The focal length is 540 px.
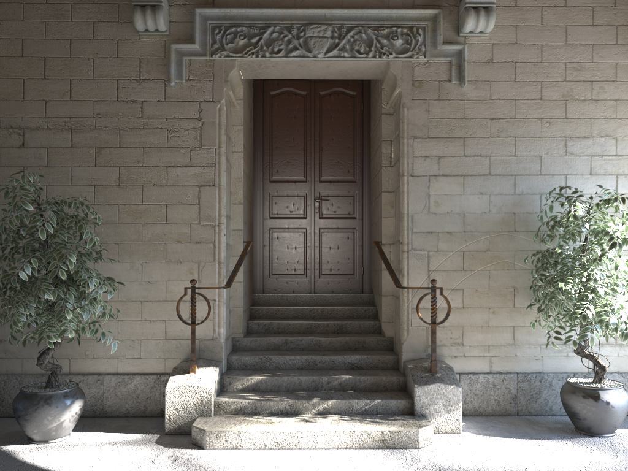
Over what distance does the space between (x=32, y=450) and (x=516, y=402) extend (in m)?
3.15

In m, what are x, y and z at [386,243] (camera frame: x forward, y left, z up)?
(4.27, -0.57, 0.13)

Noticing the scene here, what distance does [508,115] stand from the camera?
12.8 feet

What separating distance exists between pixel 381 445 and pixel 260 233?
2.45 metres

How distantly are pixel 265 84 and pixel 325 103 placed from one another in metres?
0.59

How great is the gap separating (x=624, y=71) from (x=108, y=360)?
422 centimetres

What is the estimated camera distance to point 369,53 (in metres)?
3.85

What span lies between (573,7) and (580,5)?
55 millimetres

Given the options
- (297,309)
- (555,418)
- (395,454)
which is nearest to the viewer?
(395,454)

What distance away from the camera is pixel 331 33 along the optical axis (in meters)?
3.86

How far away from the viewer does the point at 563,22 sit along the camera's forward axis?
154 inches

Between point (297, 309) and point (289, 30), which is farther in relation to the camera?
point (297, 309)

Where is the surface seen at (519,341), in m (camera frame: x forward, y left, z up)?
(3.88, -1.47, -0.57)

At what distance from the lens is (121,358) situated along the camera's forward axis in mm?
3851

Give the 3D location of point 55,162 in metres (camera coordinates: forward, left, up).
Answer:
(3.86, 1.84, 0.70)

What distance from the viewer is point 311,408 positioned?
349cm

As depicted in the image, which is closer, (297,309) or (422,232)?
(422,232)

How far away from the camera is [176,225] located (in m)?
3.86

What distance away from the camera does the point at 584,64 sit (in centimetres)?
390

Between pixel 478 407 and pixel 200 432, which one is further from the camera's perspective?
pixel 478 407

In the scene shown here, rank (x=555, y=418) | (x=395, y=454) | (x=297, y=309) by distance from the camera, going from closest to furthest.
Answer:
1. (x=395, y=454)
2. (x=555, y=418)
3. (x=297, y=309)

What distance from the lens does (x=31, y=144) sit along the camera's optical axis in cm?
385

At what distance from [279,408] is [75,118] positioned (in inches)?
97.6
